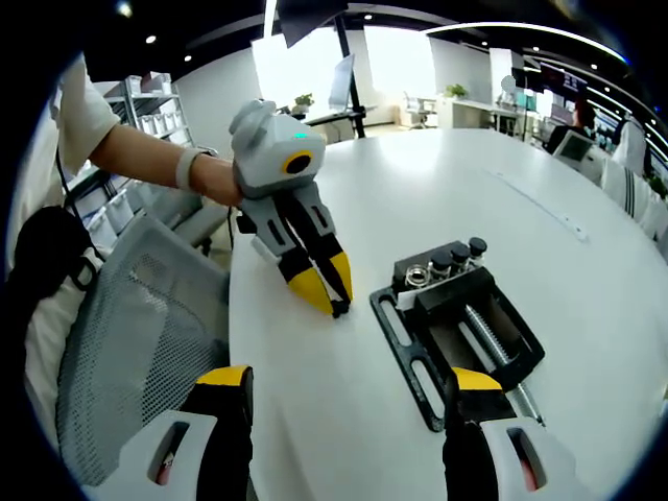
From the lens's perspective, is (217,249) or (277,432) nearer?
(277,432)

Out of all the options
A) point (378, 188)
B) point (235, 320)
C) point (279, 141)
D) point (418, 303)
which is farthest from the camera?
point (378, 188)

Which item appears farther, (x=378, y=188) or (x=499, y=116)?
(x=499, y=116)

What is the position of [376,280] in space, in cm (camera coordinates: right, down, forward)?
(3.7, 1.5, 25.1)

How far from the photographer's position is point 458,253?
0.571ft

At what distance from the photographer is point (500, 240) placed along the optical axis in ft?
0.863

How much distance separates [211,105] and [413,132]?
3784mm

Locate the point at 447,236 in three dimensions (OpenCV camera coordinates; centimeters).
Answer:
(14.4, -4.3, 28.5)

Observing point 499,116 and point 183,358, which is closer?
point 183,358

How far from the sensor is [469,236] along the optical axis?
0.278m

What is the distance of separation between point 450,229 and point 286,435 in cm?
32.3

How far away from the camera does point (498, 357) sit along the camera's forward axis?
0.129m

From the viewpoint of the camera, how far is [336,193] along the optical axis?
0.415m

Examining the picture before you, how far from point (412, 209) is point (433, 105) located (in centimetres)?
475.4

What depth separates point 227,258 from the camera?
59.36 inches

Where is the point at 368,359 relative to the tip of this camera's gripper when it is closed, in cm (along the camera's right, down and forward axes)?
(1.8, 2.2, 6.2)

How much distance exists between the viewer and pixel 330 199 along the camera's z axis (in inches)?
15.81

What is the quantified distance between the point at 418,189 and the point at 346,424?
0.390 meters

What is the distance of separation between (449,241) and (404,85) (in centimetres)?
520.8

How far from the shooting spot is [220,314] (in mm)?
274

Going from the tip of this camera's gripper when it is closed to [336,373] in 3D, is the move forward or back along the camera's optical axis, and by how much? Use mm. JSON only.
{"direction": "forward", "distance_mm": 57}

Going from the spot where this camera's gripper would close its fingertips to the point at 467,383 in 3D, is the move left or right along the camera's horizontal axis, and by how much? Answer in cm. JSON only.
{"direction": "right", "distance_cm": 7.2}

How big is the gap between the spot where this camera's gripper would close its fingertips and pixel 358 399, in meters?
0.063

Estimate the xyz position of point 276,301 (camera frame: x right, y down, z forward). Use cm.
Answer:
(-8.1, 4.0, 25.2)

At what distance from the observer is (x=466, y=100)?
286.0cm

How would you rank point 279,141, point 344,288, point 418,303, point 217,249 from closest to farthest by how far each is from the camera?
point 279,141 → point 418,303 → point 344,288 → point 217,249

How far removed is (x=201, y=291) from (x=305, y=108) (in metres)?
3.273
